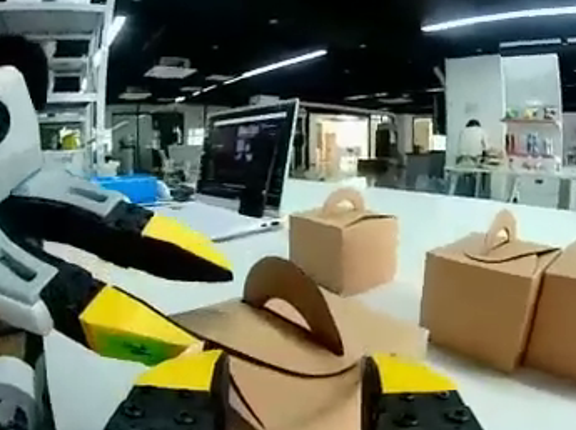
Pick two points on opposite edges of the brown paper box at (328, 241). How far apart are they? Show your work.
Real span ~ 13.0 cm
Edge pixels: (289, 241), (396, 241)
Span in pixels = 396 - 289 = 107 px
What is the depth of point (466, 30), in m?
3.853
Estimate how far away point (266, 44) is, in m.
4.819
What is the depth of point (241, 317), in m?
0.154
